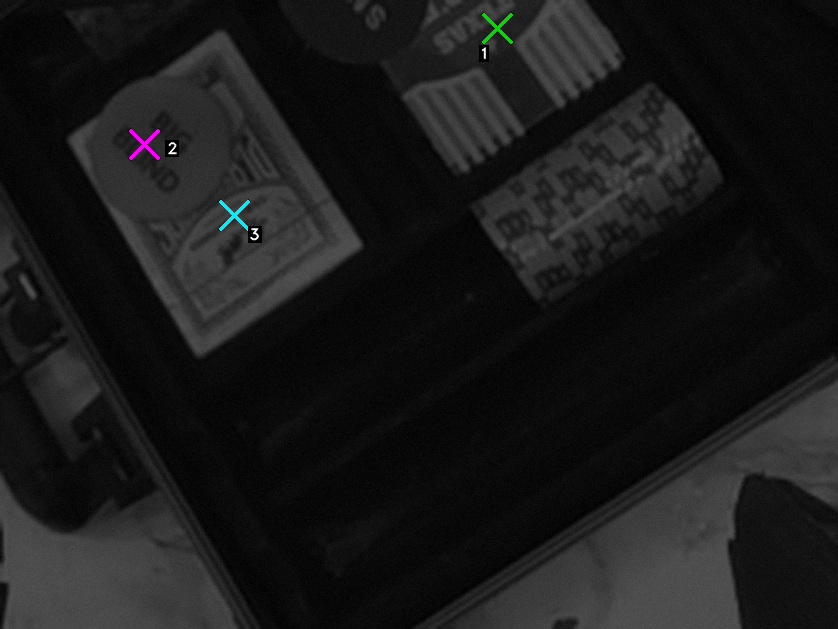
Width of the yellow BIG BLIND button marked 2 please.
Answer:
4.9 cm
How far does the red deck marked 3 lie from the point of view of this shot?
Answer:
42.7 cm
